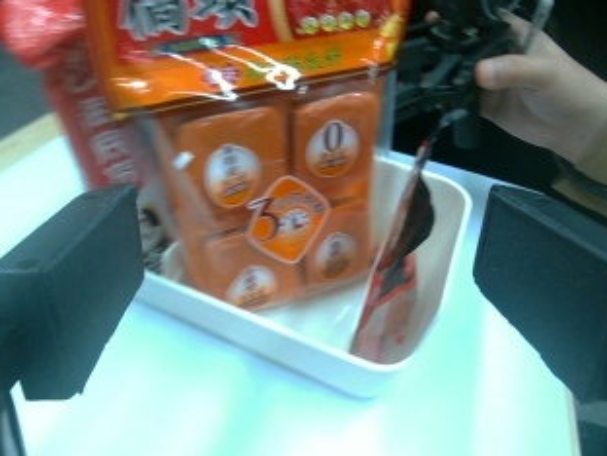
Less than 16 cm from the camera: is that where the surface at (506, 223) is? (yes/no) Yes
Less than 20 cm from the camera: is that where the surface at (563, 363) is? (yes/no) Yes
Less than 14 cm from the camera: is that where the bin at (308, 347) is? (yes/no) No
Less than 10 cm from the camera: is that where the surface at (55, 310) is? (yes/no) Yes
